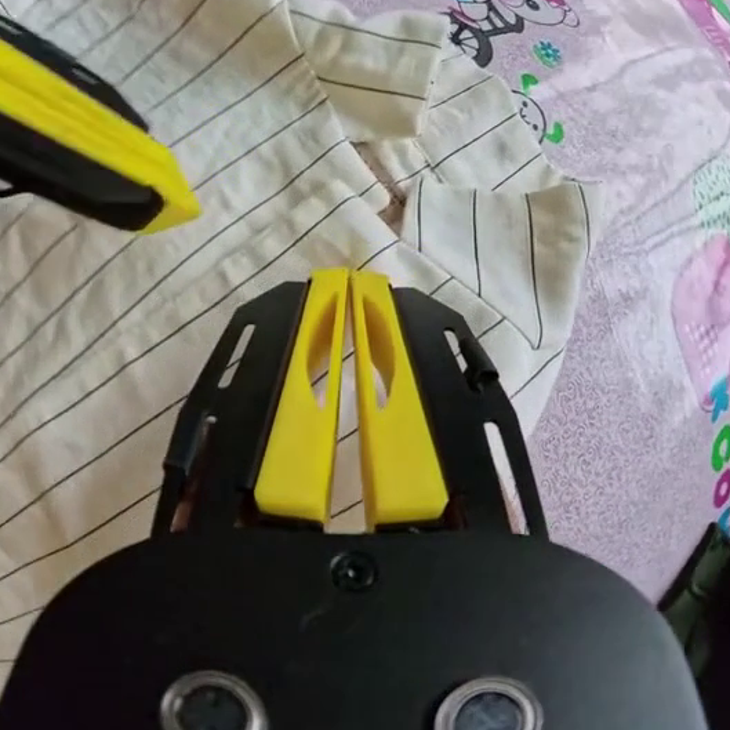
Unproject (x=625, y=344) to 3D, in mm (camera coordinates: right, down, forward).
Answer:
(160, -5, 209)

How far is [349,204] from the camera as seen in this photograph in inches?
6.77

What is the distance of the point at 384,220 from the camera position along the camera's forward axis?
0.582ft

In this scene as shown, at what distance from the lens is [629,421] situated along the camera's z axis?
215 mm

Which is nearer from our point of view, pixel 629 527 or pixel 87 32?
pixel 87 32

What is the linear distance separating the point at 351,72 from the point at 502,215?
0.11 meters

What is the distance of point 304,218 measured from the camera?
0.17m

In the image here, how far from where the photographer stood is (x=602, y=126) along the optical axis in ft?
0.64

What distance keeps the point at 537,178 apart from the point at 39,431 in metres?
0.30

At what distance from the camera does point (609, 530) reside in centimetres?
22.1

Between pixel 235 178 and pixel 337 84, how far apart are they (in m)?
0.07

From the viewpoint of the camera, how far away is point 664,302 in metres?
0.21

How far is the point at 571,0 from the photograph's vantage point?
0.19 meters

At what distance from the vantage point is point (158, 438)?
168 mm

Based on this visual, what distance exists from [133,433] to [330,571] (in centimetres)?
15.4

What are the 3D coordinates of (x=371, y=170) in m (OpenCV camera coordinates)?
(0.004, -0.095, 0.175)

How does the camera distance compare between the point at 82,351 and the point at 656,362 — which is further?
the point at 656,362

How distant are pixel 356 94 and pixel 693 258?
0.26 metres

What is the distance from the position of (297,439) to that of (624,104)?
0.996 feet

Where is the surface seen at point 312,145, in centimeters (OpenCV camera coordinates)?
(-2.6, -10.8, 17.0)
